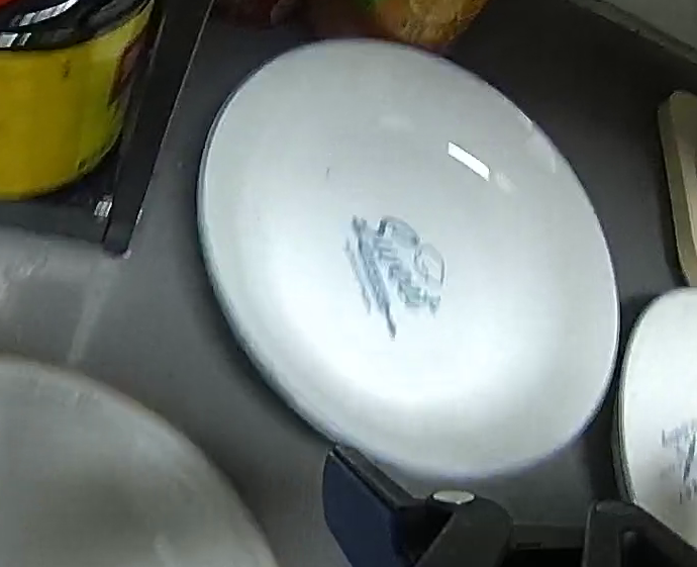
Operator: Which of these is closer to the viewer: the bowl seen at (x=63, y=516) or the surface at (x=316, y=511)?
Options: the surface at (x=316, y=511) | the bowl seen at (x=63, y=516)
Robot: the bowl seen at (x=63, y=516)
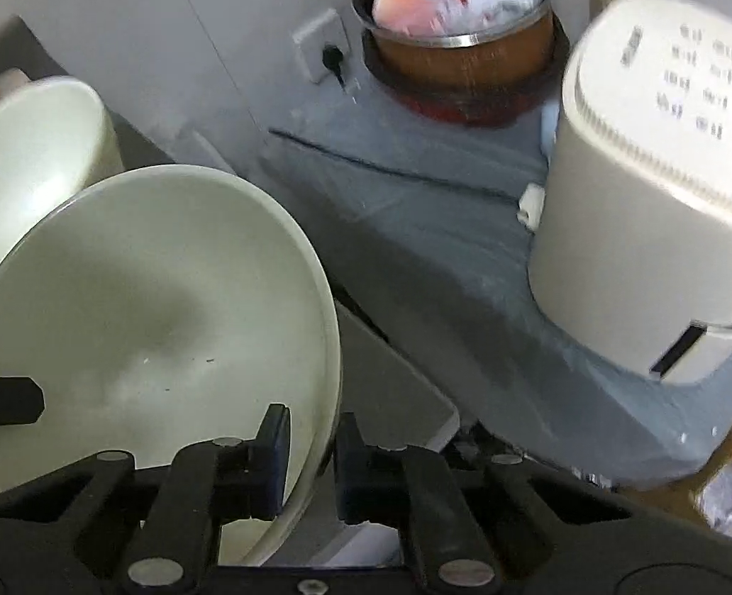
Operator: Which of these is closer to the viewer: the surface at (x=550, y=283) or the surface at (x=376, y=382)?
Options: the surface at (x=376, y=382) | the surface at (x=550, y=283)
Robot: the surface at (x=376, y=382)
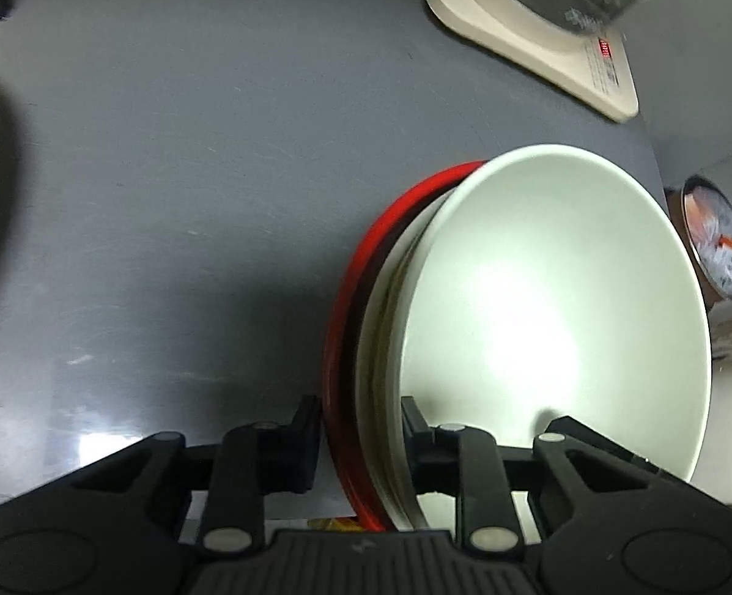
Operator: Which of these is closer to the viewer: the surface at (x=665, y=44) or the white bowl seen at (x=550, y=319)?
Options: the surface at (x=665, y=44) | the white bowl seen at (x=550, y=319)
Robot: the white bowl seen at (x=550, y=319)
